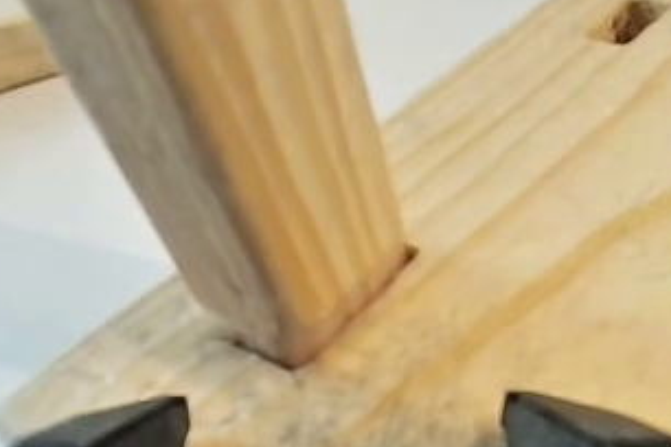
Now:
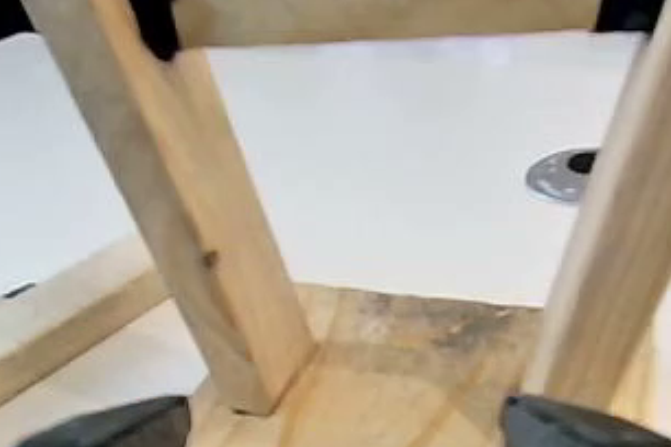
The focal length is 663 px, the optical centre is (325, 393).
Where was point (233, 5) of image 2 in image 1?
out of view
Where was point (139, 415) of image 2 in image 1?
on the gripper
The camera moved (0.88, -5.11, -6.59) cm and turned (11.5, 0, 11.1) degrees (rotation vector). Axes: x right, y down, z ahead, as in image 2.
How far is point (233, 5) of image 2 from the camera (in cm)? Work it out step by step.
In image 1: out of view, so can't triangulate
Estimated depth ~ 14.5 cm
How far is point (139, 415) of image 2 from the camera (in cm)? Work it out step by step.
In image 1: it moves with the camera, so can't triangulate
Estimated depth ~ 8.7 cm
